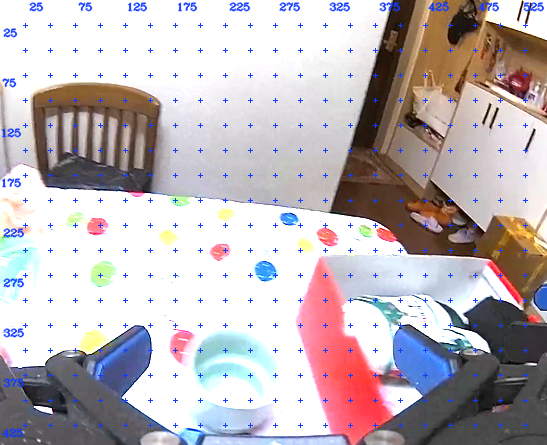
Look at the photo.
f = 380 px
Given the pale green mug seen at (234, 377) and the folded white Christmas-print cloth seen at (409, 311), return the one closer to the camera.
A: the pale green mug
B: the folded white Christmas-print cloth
A
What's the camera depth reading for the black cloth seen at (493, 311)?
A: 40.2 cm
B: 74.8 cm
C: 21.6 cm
A
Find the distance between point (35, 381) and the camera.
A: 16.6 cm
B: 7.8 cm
B
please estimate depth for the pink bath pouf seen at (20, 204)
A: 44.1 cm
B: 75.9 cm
A
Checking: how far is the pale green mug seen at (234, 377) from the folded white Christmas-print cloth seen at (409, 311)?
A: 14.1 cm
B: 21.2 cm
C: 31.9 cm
B
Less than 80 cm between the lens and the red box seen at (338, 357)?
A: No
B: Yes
B
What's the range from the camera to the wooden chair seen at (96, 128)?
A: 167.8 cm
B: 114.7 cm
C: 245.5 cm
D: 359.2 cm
B
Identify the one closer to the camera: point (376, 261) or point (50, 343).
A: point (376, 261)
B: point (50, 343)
B
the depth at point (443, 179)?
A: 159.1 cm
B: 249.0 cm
B
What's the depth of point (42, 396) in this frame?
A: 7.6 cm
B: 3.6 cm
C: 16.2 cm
A
